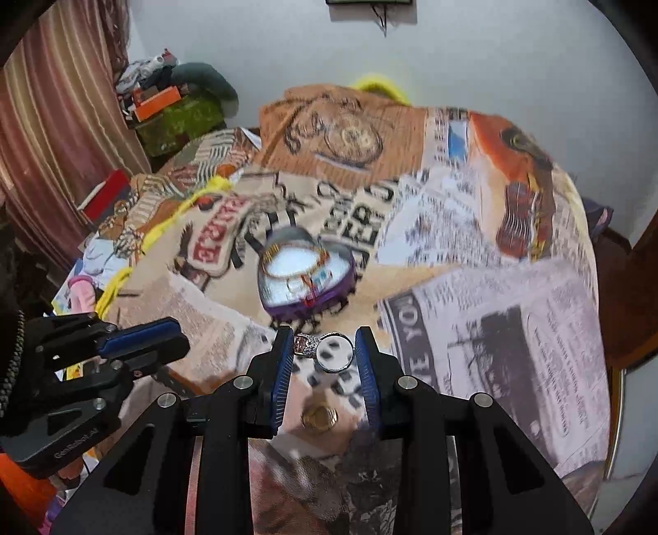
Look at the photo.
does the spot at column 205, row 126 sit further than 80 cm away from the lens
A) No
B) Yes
B
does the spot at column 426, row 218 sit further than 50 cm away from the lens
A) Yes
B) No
B
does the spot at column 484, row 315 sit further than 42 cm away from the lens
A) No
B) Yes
A
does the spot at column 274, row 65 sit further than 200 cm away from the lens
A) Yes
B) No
B
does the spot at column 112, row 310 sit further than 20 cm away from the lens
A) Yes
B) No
A
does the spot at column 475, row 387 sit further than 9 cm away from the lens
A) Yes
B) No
A
